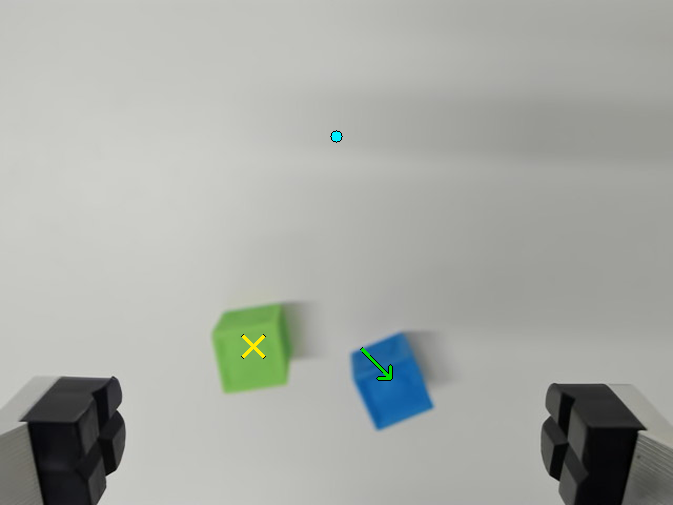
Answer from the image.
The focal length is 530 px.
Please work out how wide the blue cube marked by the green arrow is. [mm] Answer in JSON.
{"result_mm": 56}
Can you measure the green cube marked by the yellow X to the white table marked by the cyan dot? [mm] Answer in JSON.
{"result_mm": 188}
